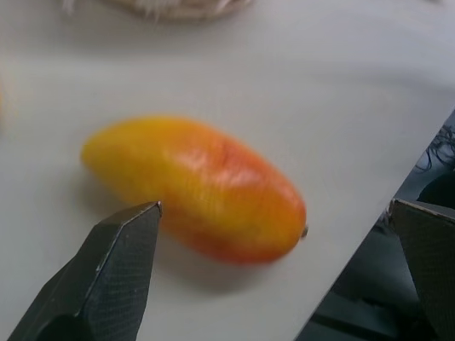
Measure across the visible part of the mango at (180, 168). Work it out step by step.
True size ~ 10.4 cm
Opposite edges: (117, 123), (291, 249)
Size in pixels = sqrt((291 - 117)**2 + (249 - 123)**2) = 215 px
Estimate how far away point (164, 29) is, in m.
0.232
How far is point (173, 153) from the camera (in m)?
0.148
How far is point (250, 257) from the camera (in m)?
0.161
